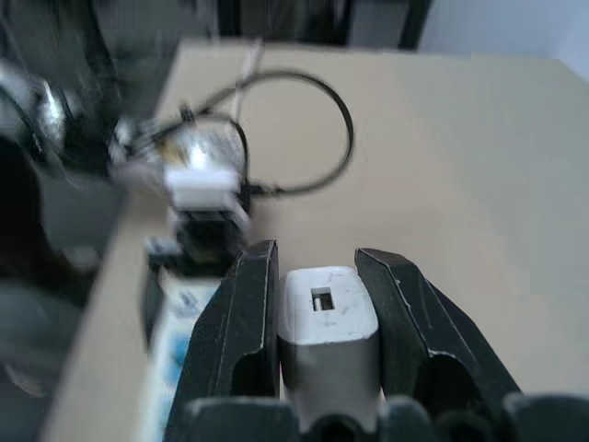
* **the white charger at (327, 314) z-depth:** 7.8 cm
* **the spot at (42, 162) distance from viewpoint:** 30.3 cm
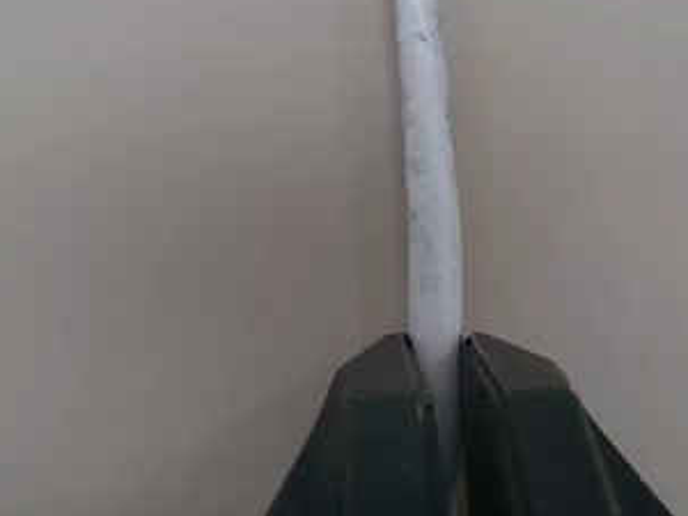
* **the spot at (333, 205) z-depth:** 10.7 cm
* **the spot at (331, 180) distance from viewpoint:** 10.9 cm
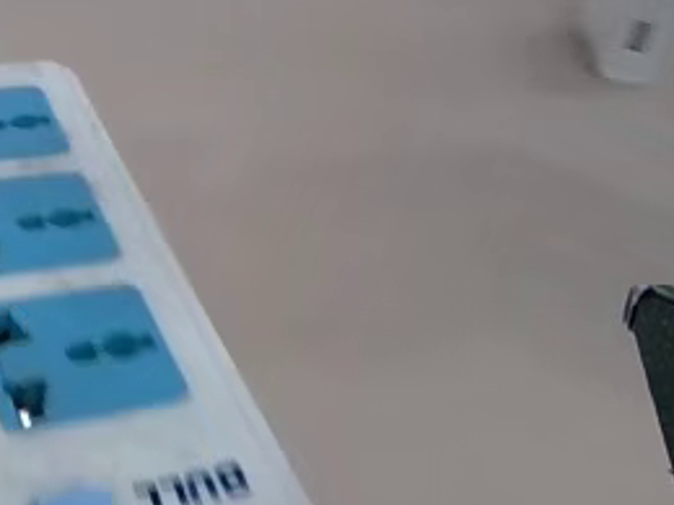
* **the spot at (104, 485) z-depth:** 15.9 cm
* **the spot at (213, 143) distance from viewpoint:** 30.0 cm
